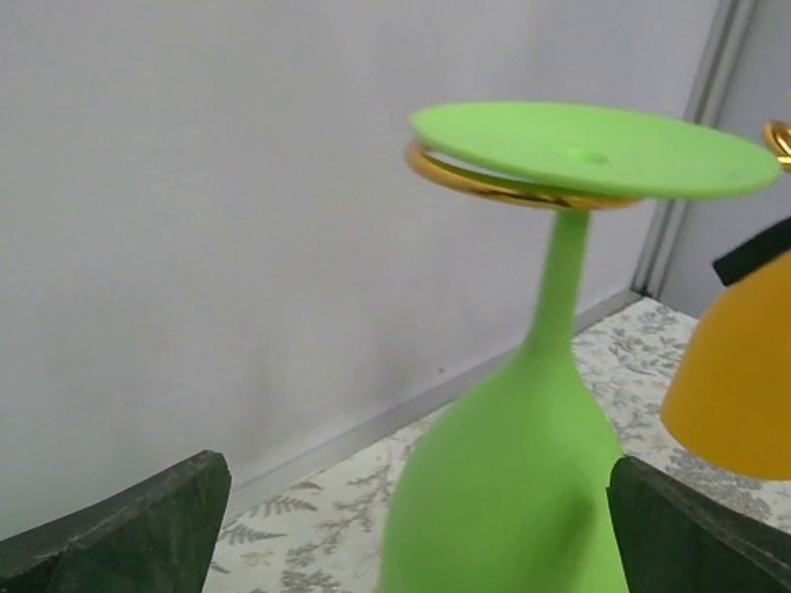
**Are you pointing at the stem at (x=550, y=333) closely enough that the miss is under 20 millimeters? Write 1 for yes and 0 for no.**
0

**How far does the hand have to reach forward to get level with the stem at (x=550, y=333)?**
~2.9 centimeters.

